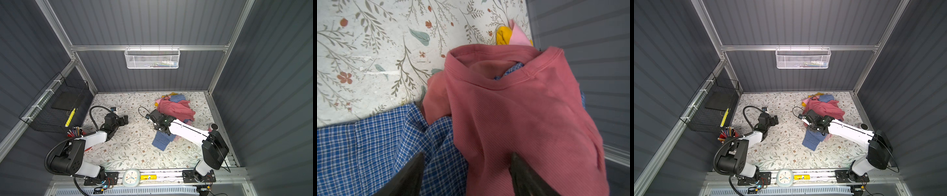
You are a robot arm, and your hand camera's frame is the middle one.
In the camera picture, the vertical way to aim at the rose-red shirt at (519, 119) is up.
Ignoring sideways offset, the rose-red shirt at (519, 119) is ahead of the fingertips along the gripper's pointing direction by 2.4 centimeters.
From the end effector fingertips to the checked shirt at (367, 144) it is 15.3 centimeters.
